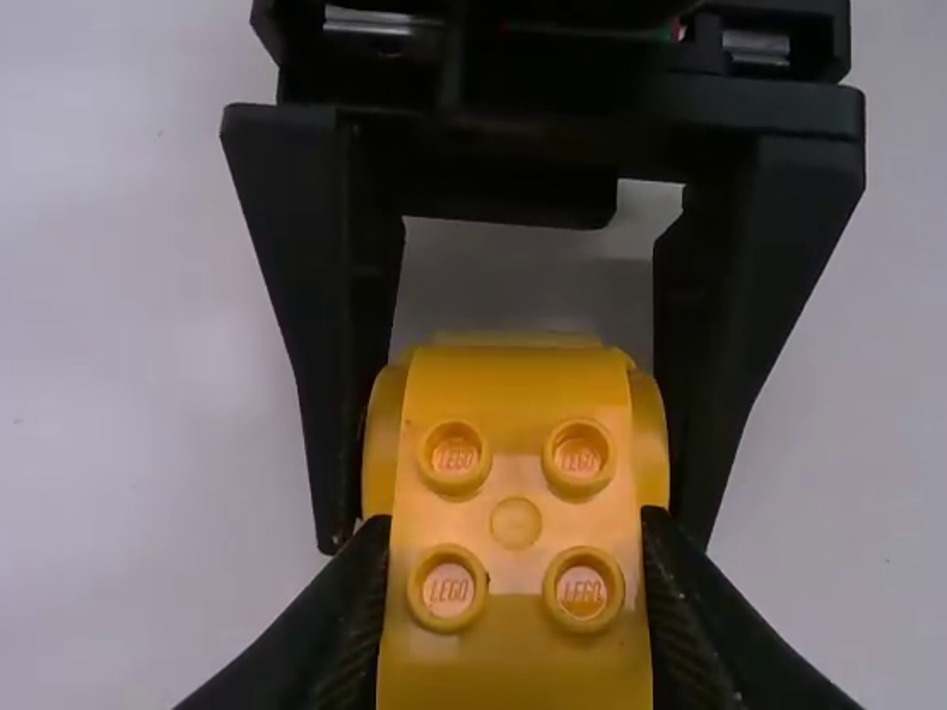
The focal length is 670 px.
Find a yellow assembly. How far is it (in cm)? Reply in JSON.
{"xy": [515, 642], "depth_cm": 7.9}
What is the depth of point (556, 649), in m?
0.078
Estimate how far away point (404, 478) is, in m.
0.088
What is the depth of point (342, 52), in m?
0.112
